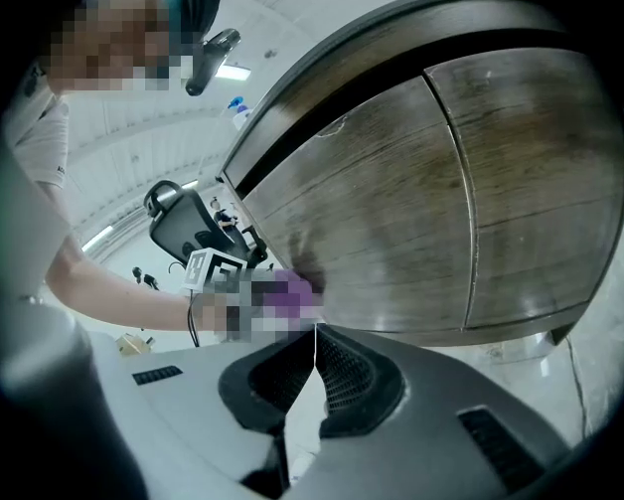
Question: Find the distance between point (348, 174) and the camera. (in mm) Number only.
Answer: 188

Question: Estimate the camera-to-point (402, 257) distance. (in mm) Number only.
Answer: 218

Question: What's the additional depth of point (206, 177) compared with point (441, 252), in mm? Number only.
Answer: 3417

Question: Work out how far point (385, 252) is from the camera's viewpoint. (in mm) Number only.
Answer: 229

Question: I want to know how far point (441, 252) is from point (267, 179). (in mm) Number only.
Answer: 310

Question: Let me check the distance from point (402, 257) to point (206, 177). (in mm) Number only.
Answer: 5111

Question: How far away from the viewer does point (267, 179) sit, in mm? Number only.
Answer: 251

